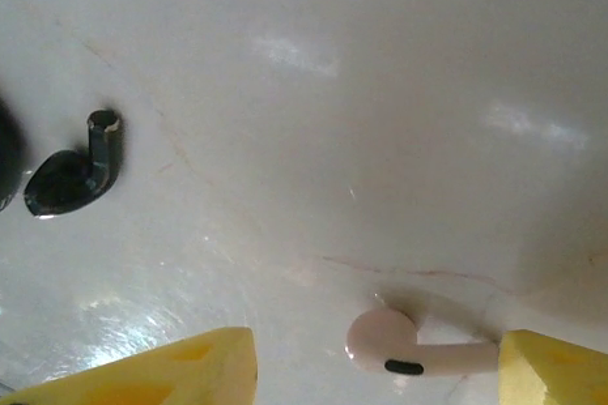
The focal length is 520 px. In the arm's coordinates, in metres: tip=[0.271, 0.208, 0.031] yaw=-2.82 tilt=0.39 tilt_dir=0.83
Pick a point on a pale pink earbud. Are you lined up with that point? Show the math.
Pale pink earbud: pixel (382, 335)
Going straight down, the gripper lands at: (406, 281)
Offset right in the picture ≈ -0.003 m
Offset up in the picture ≈ -0.010 m
Picture right, in the arm's axes = (cos(yaw), sin(yaw)) = (cos(-2.82), sin(-2.82)) = (-0.949, -0.316)
Picture up, in the arm's axes = (-sin(yaw), cos(yaw)) = (0.316, -0.949)
Move = offset right × picture right + offset up × picture up = -0.003 × (-0.949, -0.316) + (-0.010) × (0.316, -0.949) = (0.000, 0.010) m
Target = tip + move = (0.271, 0.208) + (0.000, 0.010) = (0.271, 0.218) m
Length of the move = √(0.000² + 0.010²) = 0.010 m
Lined up (within 0.02 m)? 0.010 < 0.02, so yes
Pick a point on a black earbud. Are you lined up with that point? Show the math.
Black earbud: pixel (72, 178)
Going straight down, the gripper lands at: (406, 281)
Offset right in the picture ≈ -0.077 m
Offset up in the picture ≈ 0.012 m
Picture right, in the arm's axes = (cos(yaw), sin(yaw)) = (cos(-2.82), sin(-2.82)) = (-0.949, -0.316)
Picture up, in the arm's axes = (-sin(yaw), cos(yaw)) = (0.316, -0.949)
Move = offset right × picture right + offset up × picture up = -0.077 × (-0.949, -0.316) + 0.012 × (0.316, -0.949) = (0.077, 0.013) m
Target = tip + move = (0.271, 0.208) + (0.077, 0.013) = (0.348, 0.221) m
Length of the move = √(0.077² + 0.013²) = 0.078 m
Lined up (within 0.02 m)? 0.078 ≥ 0.02, so no
